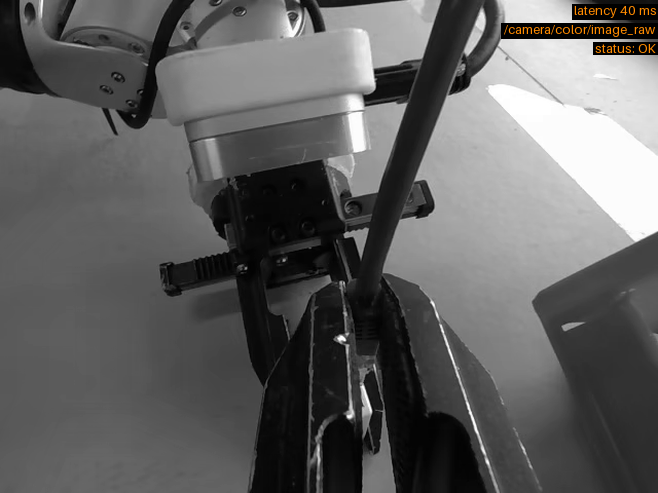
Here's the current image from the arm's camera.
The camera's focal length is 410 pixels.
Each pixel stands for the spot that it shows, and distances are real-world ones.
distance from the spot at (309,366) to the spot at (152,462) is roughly 11.3 centimetres
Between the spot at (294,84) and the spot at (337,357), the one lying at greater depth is the spot at (294,84).
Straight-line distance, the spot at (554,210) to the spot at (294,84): 17.3 centimetres.
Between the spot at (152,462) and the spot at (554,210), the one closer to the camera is the spot at (152,462).
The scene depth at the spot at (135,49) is 17.5 centimetres.
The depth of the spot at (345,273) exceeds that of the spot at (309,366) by 9.0 centimetres.
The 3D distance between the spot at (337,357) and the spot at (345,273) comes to 9.0 centimetres.
